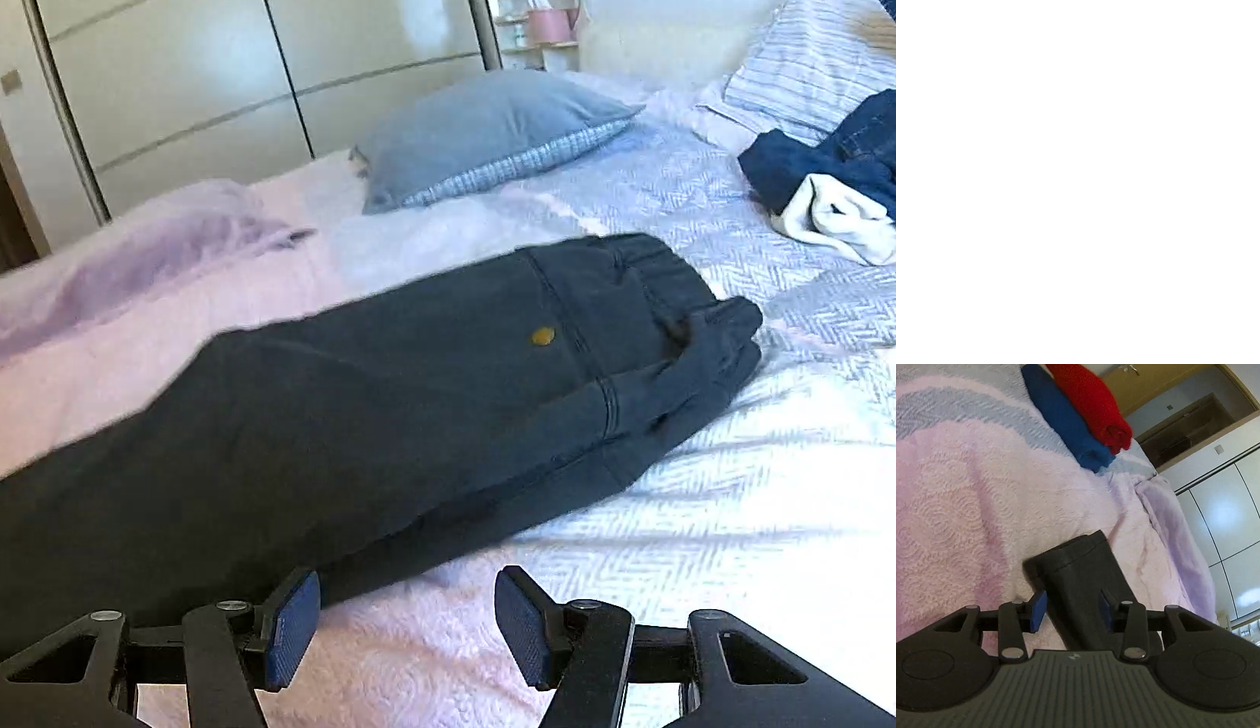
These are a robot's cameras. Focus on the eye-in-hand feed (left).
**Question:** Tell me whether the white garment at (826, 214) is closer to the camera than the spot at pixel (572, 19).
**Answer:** yes

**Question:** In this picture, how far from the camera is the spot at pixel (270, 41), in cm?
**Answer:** approximately 184.1 cm

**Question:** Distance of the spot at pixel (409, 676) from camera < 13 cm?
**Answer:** no

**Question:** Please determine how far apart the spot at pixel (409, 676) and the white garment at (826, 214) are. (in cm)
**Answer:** approximately 49.8 cm

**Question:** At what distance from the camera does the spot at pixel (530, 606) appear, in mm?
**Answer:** approximately 94 mm

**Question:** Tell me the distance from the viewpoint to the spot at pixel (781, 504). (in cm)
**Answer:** approximately 22.0 cm

